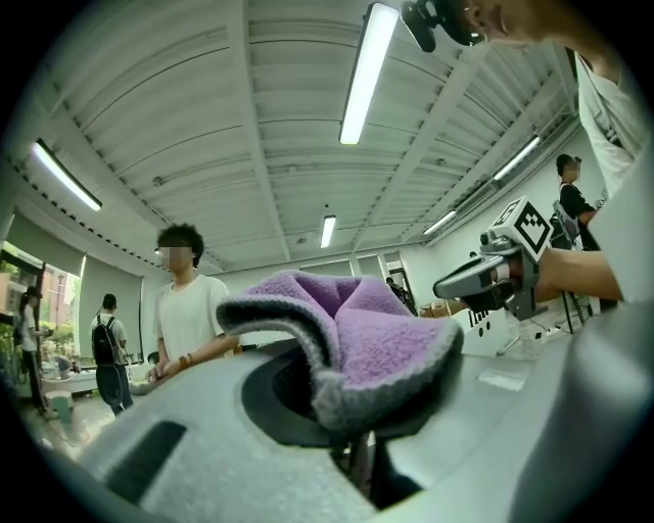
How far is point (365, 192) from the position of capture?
2.557m

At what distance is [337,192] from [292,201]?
0.748m

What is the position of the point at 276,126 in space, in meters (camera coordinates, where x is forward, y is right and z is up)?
(1.229, -0.565, 1.331)

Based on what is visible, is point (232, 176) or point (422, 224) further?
point (422, 224)

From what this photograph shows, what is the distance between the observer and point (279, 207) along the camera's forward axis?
2.442m

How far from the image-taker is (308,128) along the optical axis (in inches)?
52.61

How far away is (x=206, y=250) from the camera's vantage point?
299.0cm

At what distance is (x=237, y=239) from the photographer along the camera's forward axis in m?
2.961

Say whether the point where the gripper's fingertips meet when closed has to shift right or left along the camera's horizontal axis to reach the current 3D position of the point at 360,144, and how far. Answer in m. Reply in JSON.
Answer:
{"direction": "right", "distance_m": 0.333}

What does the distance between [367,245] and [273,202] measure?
333.6 cm

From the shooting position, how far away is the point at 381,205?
2825 millimetres

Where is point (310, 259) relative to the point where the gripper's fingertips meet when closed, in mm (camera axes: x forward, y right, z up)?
(4470, -675, -8)

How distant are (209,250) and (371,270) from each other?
14.565ft

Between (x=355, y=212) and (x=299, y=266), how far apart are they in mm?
2285

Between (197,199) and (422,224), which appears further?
(422,224)

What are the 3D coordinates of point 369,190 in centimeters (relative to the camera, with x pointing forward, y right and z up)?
(252.4, 64.0, 117.3)

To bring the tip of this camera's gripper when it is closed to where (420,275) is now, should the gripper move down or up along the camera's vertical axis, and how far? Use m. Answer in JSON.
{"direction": "down", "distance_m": 0.526}

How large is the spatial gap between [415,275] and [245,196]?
5049 mm

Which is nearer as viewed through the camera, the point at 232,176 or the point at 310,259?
the point at 232,176

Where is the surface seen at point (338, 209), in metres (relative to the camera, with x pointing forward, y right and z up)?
(2.879, 0.119, 0.920)

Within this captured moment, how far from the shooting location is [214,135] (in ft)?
3.545

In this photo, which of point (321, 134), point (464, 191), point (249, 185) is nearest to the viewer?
point (321, 134)

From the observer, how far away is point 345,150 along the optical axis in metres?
1.701

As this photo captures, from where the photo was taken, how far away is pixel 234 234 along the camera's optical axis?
9.090 ft

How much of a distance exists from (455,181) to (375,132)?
2.355 meters

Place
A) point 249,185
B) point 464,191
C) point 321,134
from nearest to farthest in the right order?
point 321,134 < point 249,185 < point 464,191

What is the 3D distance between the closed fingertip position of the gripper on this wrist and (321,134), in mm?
1945
